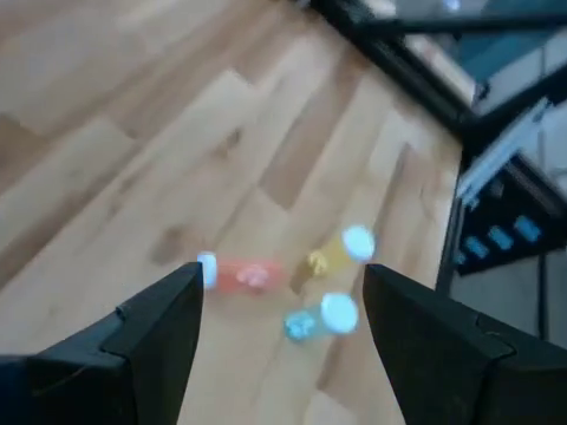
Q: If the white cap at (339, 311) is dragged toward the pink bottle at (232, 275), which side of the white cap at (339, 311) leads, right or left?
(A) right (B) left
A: (B)
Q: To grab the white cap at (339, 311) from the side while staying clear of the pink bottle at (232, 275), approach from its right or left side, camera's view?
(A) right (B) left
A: (A)
